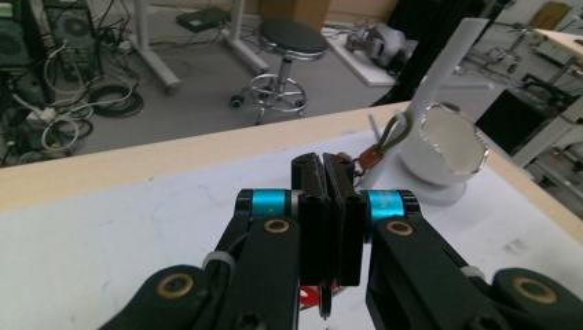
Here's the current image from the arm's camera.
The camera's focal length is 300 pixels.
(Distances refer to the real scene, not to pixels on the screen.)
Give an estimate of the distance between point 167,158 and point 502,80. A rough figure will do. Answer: roughly 12 feet
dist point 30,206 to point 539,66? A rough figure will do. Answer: About 16 feet.
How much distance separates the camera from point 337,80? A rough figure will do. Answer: Depth: 7 feet.
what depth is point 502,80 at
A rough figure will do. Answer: That's 10 feet.
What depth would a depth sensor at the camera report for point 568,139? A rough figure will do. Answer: 6 feet.
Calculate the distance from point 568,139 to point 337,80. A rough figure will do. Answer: approx 5 feet
